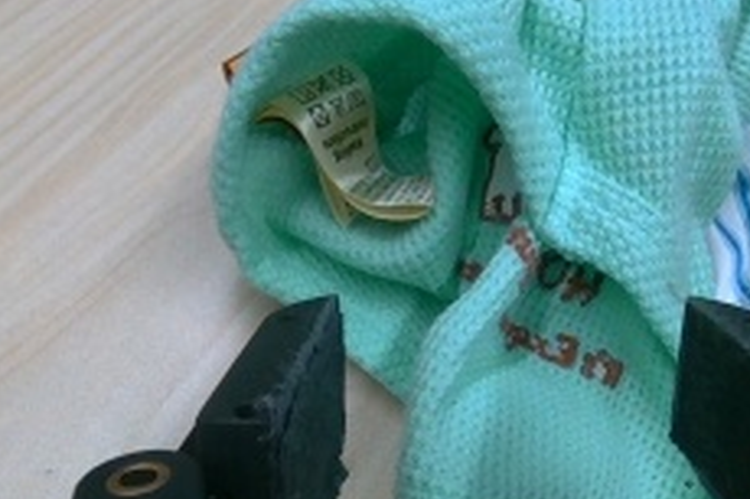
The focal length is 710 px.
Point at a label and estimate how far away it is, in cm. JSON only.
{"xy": [321, 105], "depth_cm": 14.0}
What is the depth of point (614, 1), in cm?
13.8
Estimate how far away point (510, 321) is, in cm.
14.4
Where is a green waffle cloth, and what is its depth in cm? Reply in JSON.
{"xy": [559, 40], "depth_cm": 13.8}
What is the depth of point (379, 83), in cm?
14.8
